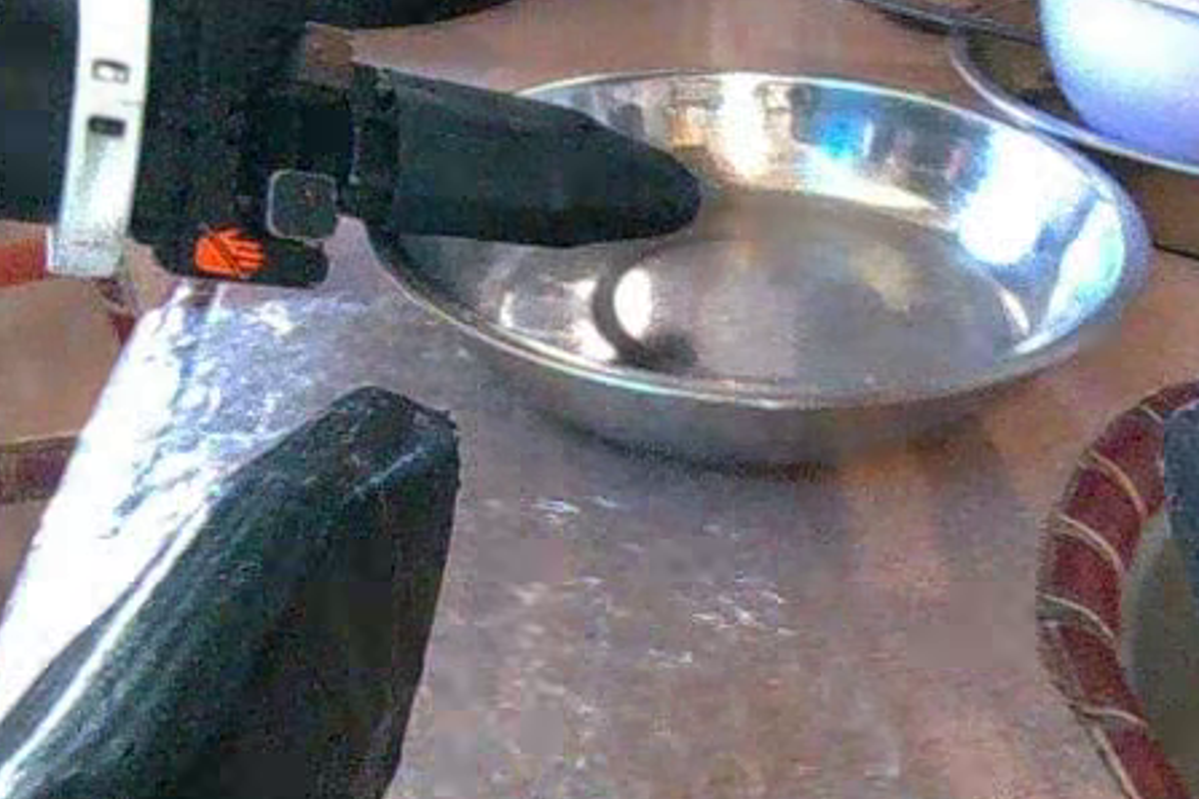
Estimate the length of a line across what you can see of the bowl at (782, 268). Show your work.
Actual size ≈ 14.3 cm
Endpoints: (390, 268), (1144, 268)
Size in the image = 1144 - 390 = 754 px
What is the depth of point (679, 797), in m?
0.144
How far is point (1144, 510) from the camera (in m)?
0.205
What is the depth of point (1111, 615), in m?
0.181
